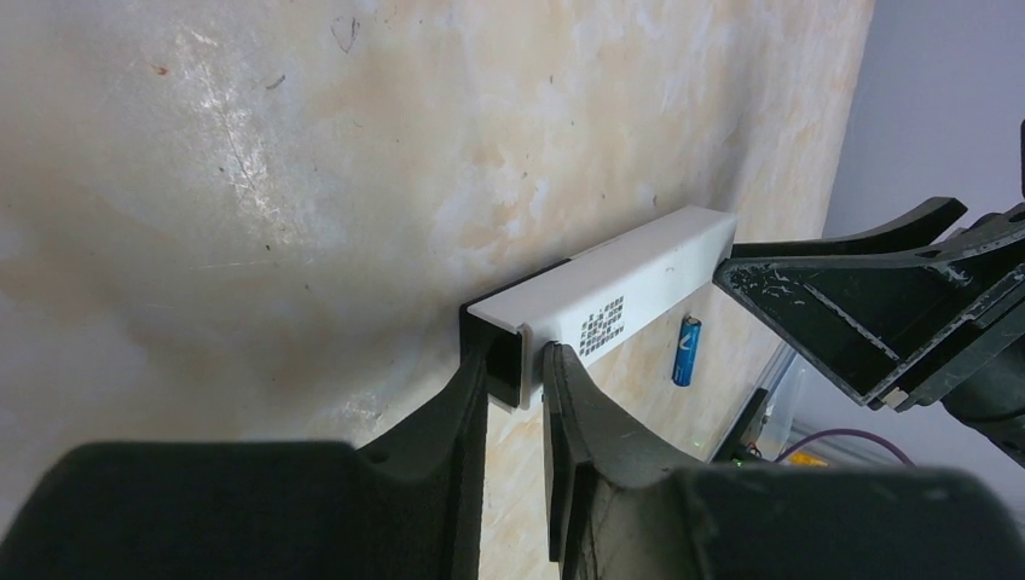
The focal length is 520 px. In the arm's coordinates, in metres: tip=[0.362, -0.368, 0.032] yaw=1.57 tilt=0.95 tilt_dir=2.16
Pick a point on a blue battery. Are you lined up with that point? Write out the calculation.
Blue battery: at (691, 325)
Where the gripper would land, going straight down: (521, 357)
Error right in the picture ≈ 0.170 m
Error up in the picture ≈ -0.060 m, ignoring height (the point only appears above the landing spot because of the viewpoint)
Picture right, in the arm's axes = (cos(yaw), sin(yaw)) = (cos(1.57), sin(1.57)) = (0.001, 1.000)
Picture up, in the arm's axes = (-sin(yaw), cos(yaw)) = (-1.000, 0.001)
Move = error right × picture right + error up × picture up = 0.170 × (0.001, 1.000) + (-0.060) × (-1.000, 0.001) = (0.060, 0.170) m
Goal = tip + move = (0.362, -0.368) + (0.060, 0.170) = (0.422, -0.198) m
Distance to move = √(0.060² + 0.170²) = 0.180 m
Lined up (within 0.02 m)? 0.180 ≥ 0.02, so no
